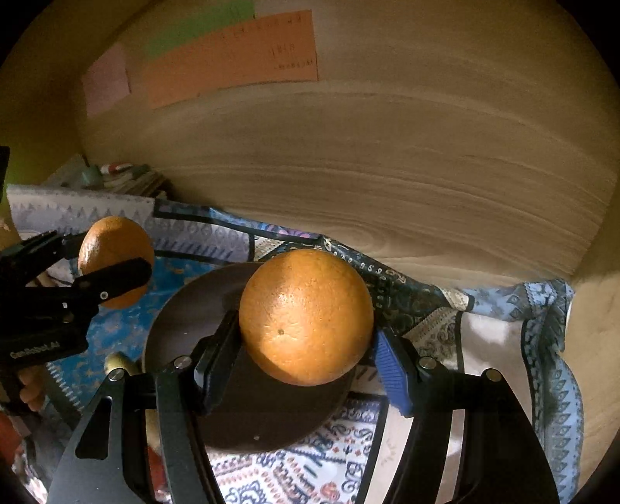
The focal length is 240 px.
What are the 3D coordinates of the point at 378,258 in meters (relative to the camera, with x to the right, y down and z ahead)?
(0.077, 0.001, 0.240)

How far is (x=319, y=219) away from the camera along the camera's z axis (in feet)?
0.768

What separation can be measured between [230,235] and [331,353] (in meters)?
0.213

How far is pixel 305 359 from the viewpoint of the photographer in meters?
0.089

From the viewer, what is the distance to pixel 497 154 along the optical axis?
0.126 m

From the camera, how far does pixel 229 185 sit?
9.54 inches

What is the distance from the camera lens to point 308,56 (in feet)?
0.430

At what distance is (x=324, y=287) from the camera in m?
0.095

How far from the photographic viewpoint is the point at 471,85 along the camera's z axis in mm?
102

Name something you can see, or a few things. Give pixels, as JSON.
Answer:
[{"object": "wooden side wall", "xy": [593, 330]}]

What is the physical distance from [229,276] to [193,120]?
173 mm

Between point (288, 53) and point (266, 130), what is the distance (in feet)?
0.239

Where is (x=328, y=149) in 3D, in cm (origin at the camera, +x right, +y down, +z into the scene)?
(2.0, -8.8, 18.2)

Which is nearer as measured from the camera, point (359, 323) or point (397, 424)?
point (359, 323)

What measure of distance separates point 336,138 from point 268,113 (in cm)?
6.2

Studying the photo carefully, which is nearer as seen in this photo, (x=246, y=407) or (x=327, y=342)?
(x=327, y=342)

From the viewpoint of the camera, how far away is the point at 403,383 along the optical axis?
2.60 inches

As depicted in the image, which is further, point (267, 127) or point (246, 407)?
point (267, 127)
